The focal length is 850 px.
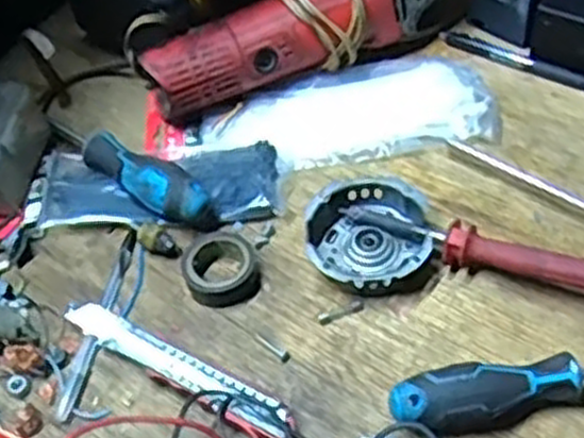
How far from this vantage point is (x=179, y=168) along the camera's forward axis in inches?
24.25

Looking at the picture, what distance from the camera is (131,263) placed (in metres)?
0.60

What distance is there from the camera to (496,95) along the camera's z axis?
2.166 ft

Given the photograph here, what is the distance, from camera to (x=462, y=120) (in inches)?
25.29

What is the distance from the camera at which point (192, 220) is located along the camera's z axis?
601 mm

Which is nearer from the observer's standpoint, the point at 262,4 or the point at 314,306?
the point at 314,306

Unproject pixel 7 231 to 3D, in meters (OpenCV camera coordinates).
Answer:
(-0.203, 0.010, 0.620)

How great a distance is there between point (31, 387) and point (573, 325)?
350mm

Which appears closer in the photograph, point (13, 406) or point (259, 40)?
point (13, 406)

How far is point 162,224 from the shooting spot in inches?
24.04

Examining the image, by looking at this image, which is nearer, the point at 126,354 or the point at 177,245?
the point at 126,354

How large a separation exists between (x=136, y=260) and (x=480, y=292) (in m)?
0.24

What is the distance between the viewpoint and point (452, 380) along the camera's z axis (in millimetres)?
477

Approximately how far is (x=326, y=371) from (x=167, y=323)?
11.3cm

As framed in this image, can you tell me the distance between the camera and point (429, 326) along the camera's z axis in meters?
0.55

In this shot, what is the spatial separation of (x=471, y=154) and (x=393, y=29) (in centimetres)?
12.9

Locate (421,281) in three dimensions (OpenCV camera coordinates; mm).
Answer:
(88, 42, 568)

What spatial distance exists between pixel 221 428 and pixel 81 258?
0.18 metres

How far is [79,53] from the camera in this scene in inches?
29.26

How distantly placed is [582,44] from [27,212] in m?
0.43

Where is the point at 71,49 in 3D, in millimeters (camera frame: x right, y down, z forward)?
(-187, -144, 744)
